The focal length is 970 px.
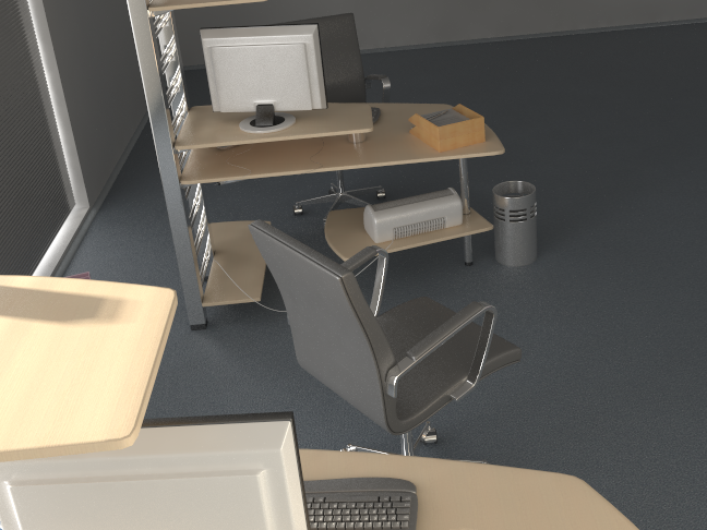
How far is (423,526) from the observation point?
2.15 metres

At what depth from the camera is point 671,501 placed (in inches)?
125

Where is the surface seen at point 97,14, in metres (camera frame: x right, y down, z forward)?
(-1.66, -1.63, 6.29)

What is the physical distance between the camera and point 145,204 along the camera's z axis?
5.86 metres

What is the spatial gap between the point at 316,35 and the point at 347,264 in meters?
1.26

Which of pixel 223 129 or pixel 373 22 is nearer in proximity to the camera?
pixel 223 129

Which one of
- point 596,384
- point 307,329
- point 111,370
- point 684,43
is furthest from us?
point 684,43

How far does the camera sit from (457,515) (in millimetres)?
2169

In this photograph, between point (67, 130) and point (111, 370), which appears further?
point (67, 130)

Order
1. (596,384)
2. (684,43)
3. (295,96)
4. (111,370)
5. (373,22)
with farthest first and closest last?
(373,22), (684,43), (295,96), (596,384), (111,370)

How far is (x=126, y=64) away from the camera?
22.7ft

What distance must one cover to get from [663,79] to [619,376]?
3.95m

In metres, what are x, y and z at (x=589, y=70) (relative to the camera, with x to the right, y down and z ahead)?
(1.85, -1.53, 7.43)

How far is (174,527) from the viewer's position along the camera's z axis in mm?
1632

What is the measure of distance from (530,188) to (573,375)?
1.16 metres

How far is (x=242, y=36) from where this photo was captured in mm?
4064

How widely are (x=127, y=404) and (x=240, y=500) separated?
1.07ft

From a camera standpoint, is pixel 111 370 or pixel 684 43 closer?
pixel 111 370

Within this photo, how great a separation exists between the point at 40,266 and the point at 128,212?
80cm

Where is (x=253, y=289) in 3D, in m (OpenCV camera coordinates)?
(-0.45, 0.11, 4.47)

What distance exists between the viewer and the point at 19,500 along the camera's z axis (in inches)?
64.0

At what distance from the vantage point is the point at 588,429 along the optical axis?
11.6ft

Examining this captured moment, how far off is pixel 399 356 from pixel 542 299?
57.1 inches
